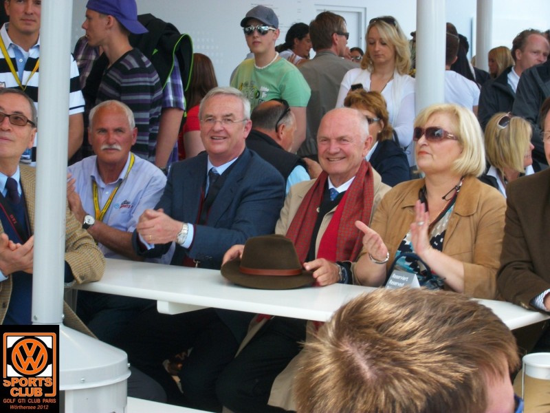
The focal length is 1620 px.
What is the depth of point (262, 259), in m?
5.123
